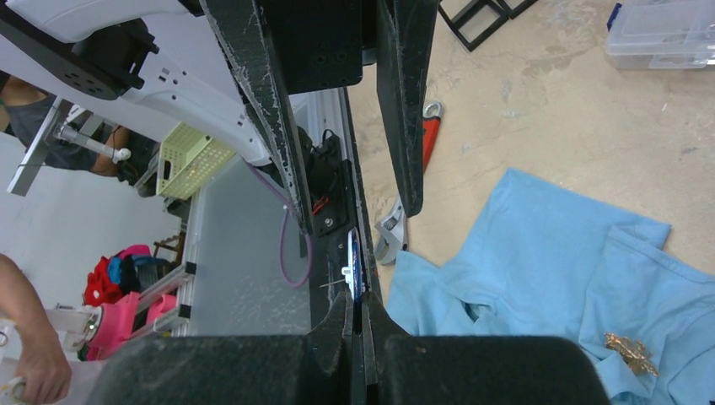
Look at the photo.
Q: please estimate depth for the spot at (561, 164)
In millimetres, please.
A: I'd say 405 mm.
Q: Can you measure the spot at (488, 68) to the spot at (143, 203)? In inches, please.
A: My estimate is 121.5 in.
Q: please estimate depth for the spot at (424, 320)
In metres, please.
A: The spot at (424, 320) sits about 0.434 m away.
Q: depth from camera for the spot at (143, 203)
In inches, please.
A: I'd say 114.7 in.
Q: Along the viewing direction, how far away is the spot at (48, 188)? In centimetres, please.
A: Roughly 248.1 cm from the viewpoint.
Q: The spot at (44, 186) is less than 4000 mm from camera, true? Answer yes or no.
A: Yes
